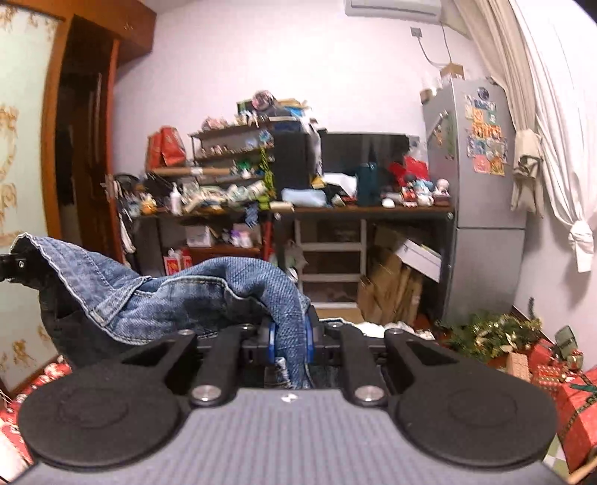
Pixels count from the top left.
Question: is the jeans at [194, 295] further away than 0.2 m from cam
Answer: no

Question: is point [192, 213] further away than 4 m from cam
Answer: no

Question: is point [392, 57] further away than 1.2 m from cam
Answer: yes

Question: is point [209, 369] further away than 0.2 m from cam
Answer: no

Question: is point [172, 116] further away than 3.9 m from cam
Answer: no

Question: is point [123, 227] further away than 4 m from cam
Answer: no

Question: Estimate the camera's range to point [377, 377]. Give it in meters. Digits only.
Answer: 0.06

